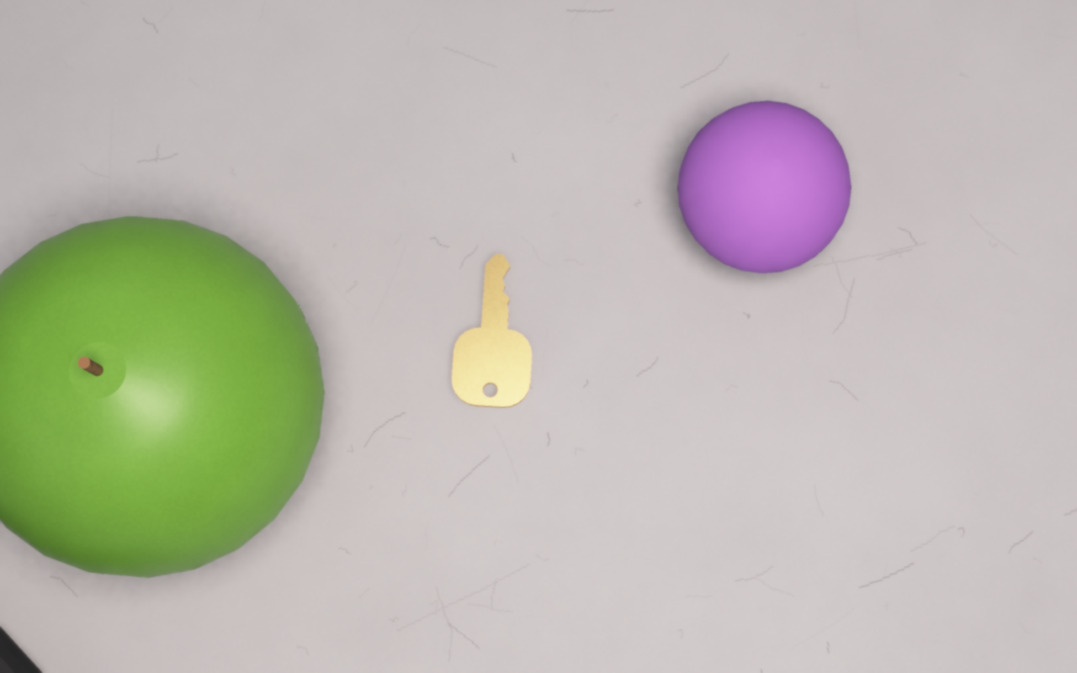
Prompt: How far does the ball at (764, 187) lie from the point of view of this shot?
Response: Roughly 37.8 centimetres.

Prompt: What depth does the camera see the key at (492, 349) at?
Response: The camera is 41.0 centimetres from the key at (492, 349).

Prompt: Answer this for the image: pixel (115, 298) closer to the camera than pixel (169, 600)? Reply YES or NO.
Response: YES

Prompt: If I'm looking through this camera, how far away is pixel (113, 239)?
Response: It's roughly 35.1 centimetres from the lens.

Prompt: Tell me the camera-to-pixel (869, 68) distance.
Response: It's roughly 42.7 centimetres from the lens.

